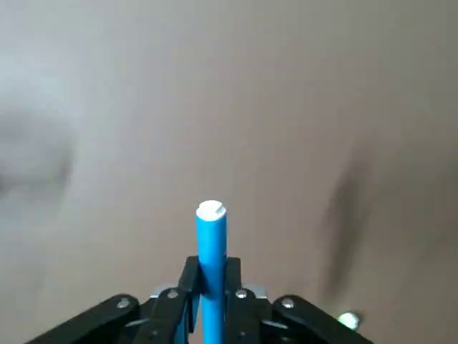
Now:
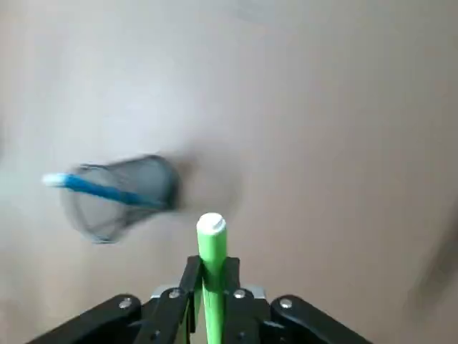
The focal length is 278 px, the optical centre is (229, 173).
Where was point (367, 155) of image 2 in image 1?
[214, 115]
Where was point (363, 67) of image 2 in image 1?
[206, 15]
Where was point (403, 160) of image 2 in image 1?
[247, 120]
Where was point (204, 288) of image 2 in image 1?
moved
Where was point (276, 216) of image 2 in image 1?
[121, 191]
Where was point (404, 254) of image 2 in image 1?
[253, 219]
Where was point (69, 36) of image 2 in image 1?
out of view
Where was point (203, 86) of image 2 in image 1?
[13, 21]
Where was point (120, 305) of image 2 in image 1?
on the gripper
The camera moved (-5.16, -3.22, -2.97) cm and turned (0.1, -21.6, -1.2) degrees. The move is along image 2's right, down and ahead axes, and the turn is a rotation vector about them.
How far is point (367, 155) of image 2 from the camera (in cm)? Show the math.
Match in image 1: (214, 115)
Lens distortion: small
Without the rotation = (214, 115) rotated by (-0.1, 21.6, 1.2) degrees = (323, 113)
Parallax in x = 323 - 367 = -44 px
Pixels from centre = 323 - 229 = 94 px
Depth = (focal length * move right - pixels from centre * move ahead) / parallax = (278 * (-5.16) - 94 * (-2.97)) / (-44) = (-1434.48 - (-279.18)) / (-44) = -1155.3 / (-44) = 26.3 cm
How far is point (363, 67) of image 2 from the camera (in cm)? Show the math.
Match in image 1: (206, 15)
Lens distortion: small
Without the rotation = (206, 15) rotated by (-0.1, 21.6, 1.2) degrees = (317, 9)
Parallax in y = 9 - 67 = -58 px
Pixels from centre = 9 - 173 = -164 px
Depth = (focal length * move down - pixels from centre * move ahead) / parallax = (278 * (-3.22) - (-164) * (-2.97)) / (-58) = (-895.16 - 487.08) / (-58) = -1382.24 / (-58) = 23.8 cm
